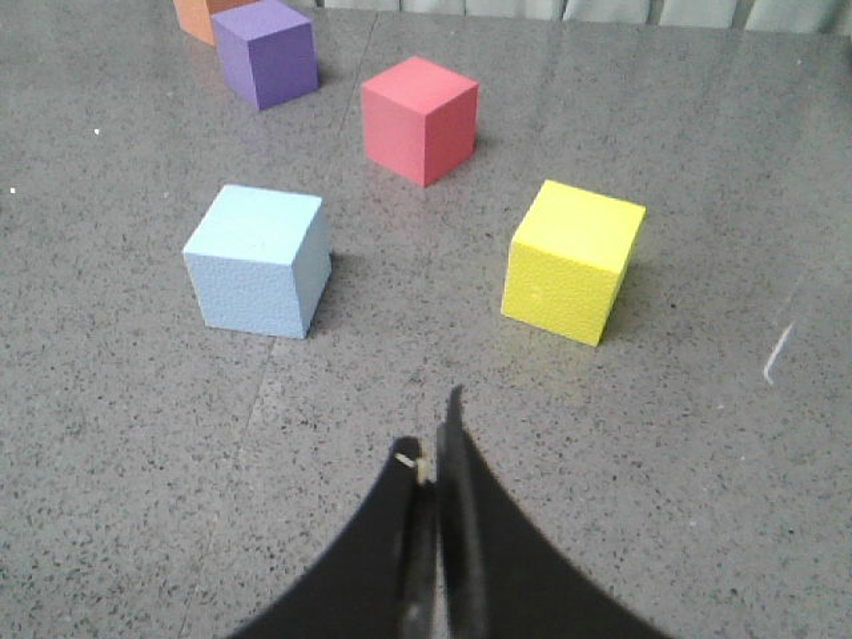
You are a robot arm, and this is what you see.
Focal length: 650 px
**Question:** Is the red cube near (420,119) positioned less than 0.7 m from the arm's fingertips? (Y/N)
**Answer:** Y

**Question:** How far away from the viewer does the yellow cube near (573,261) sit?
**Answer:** 0.346 m

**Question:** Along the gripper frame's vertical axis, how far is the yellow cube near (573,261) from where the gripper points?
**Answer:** down 0.029 m

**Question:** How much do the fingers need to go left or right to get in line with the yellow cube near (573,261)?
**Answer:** right 0.075 m

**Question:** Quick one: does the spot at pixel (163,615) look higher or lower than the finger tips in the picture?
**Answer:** lower

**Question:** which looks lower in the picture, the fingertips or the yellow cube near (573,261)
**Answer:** the fingertips

